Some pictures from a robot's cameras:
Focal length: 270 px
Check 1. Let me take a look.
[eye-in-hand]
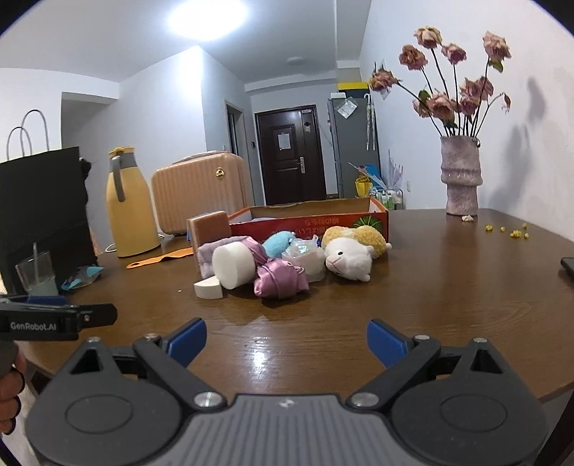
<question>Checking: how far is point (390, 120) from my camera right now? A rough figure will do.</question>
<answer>Around 2.1 meters.</answer>
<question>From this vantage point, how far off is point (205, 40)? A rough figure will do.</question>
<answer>It's about 2.2 meters away.</answer>
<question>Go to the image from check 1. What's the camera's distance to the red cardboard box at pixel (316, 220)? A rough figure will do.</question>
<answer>Looks like 0.4 meters.</answer>
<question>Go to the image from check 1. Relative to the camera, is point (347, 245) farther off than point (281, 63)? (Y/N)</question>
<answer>N.</answer>
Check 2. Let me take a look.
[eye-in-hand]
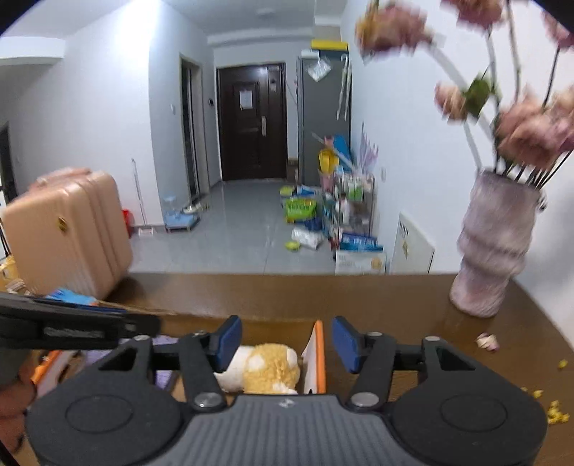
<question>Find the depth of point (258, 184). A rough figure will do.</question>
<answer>Estimated at 4.1 meters.</answer>
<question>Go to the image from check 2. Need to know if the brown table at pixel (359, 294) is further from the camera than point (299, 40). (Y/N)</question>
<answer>N.</answer>
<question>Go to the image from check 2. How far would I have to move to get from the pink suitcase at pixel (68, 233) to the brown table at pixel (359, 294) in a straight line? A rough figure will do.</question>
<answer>About 0.5 meters, straight-line.</answer>
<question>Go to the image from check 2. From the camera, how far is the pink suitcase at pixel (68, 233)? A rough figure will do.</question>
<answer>Depth: 0.3 meters.</answer>
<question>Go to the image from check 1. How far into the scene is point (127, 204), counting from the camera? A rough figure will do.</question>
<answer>0.6 meters.</answer>
